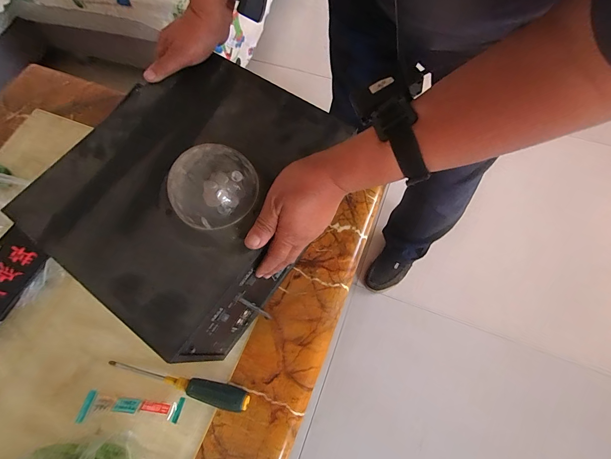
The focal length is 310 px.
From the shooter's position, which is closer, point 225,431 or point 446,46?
point 446,46

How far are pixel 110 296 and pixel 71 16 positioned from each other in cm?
117.5

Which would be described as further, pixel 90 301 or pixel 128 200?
pixel 90 301

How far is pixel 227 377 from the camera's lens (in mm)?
468

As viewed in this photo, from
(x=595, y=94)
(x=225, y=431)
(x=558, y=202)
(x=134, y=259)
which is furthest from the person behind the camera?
(x=558, y=202)

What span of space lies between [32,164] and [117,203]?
475 mm

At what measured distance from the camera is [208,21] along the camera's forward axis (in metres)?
0.401

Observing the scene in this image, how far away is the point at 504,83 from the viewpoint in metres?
0.222

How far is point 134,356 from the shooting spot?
0.482m

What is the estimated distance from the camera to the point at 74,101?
695 millimetres

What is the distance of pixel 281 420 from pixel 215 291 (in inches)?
9.53

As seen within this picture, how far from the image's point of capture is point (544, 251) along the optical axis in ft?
3.494

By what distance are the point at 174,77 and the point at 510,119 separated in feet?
1.356

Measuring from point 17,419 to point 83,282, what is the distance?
32.5 cm

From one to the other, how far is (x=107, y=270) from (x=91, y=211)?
0.078 m

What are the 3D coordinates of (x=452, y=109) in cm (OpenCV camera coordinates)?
(11.4, -9.3, 24.3)

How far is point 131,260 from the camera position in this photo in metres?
0.342

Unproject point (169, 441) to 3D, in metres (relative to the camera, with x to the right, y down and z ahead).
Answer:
(-0.192, 0.298, 0.439)

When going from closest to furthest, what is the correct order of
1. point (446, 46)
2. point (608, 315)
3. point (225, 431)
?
point (446, 46) → point (225, 431) → point (608, 315)

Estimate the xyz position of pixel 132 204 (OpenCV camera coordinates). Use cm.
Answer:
(-20.3, -3.0, 36.7)

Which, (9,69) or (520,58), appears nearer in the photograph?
(520,58)

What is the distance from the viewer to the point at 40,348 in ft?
1.632

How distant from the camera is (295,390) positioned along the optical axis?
1.499 feet
